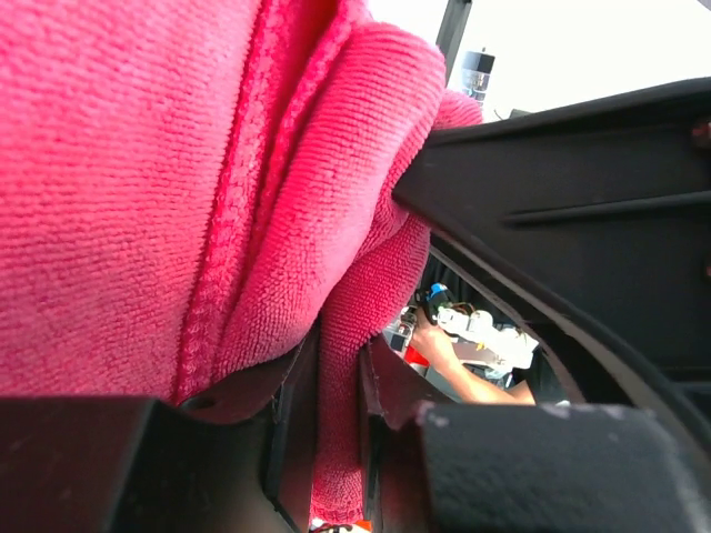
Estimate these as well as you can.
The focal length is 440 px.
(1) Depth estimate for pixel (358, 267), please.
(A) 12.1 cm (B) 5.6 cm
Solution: A
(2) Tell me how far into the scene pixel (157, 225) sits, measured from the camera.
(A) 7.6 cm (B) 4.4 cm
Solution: A
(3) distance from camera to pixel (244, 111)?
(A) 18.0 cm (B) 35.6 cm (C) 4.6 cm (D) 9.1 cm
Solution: D
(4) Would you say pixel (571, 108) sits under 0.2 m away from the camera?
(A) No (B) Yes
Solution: B
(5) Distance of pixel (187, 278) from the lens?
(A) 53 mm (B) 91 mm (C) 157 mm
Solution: B
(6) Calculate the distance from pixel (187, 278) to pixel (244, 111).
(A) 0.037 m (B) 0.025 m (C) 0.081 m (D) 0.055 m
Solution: A
